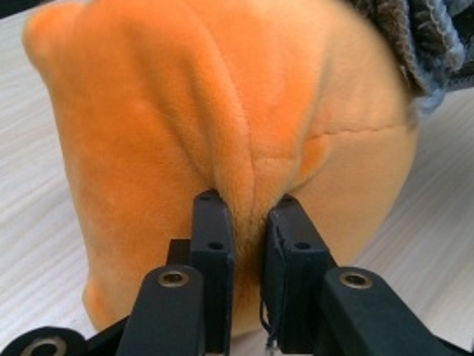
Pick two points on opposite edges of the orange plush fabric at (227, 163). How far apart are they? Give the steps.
True size: about 10.4 cm
Opposite edges: (65, 163), (410, 163)
Apparent size = 410 - 65 = 345 px
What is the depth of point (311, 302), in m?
0.077
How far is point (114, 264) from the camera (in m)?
0.112
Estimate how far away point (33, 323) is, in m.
0.165
